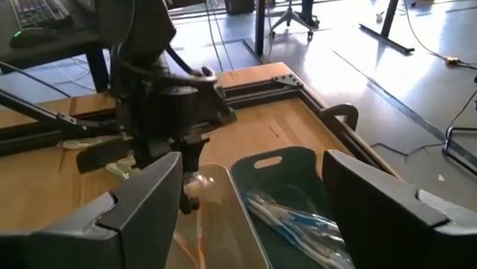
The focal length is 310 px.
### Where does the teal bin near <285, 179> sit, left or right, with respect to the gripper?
right

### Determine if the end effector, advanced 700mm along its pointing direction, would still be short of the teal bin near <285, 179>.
Nope.

